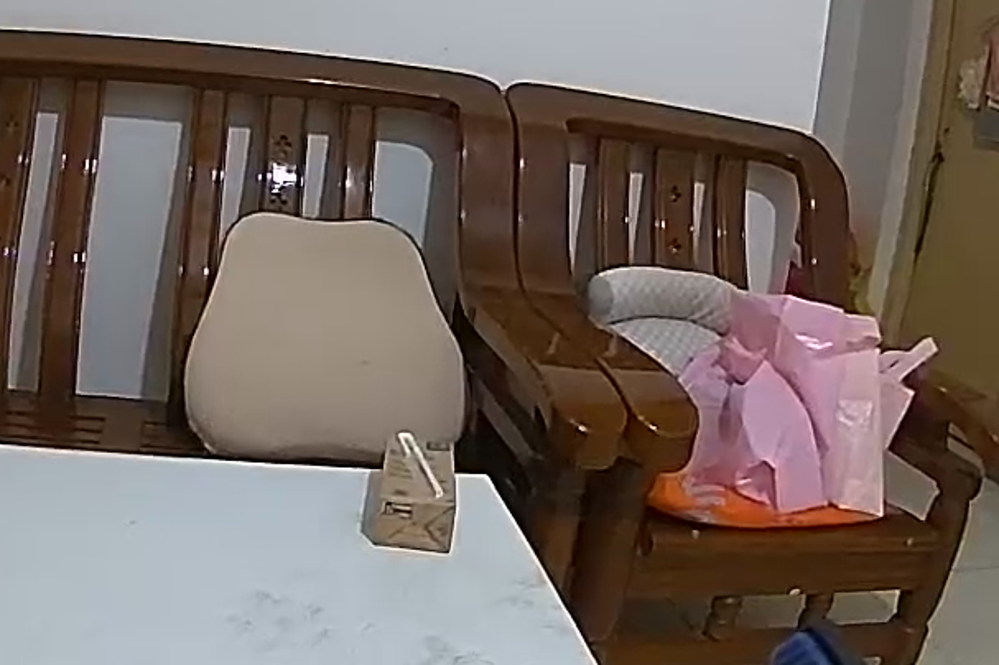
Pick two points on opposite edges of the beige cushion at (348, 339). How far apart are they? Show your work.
Physical size ~ 38.2 cm
Edges: (196, 332), (454, 344)
Size in the image = sqrt((454 - 196)**2 + (344 - 332)**2) = 258 px
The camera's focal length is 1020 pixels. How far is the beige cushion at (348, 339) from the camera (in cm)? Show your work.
Depth = focal length * physical size / size in the image = 1020 * 38.2 / 258 = 151.0 cm
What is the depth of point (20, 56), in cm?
154.1
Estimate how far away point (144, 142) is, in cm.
164.5
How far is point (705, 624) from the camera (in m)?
1.350
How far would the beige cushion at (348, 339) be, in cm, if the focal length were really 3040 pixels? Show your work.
Depth = focal length * physical size / size in the image = 3040 * 38.2 / 258 = 450.1 cm
